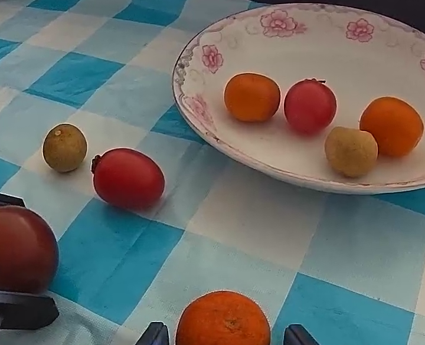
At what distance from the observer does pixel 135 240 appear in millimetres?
196

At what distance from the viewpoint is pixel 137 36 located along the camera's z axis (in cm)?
32.7

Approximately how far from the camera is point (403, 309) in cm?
16.3

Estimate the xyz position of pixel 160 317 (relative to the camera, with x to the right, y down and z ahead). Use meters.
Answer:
(-0.021, 0.058, 0.168)

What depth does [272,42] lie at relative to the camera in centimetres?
28.5

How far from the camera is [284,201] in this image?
8.18 inches

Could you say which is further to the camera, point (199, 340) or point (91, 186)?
point (91, 186)

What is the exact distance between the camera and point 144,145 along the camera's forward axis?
242 mm

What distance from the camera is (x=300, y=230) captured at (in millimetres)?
195

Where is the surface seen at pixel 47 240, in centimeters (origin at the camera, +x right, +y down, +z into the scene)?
(-6.8, 2.7, 17.0)

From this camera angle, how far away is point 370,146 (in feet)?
0.636

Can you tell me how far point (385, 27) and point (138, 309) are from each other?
0.240 meters

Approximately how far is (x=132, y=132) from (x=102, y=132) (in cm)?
1.9

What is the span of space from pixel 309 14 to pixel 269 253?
183 millimetres

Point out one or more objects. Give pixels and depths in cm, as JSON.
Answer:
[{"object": "orange", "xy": [222, 337], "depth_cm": 12.2}]

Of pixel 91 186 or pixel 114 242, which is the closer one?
pixel 114 242

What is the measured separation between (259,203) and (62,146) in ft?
0.344

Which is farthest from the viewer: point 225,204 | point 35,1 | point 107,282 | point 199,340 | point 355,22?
point 35,1
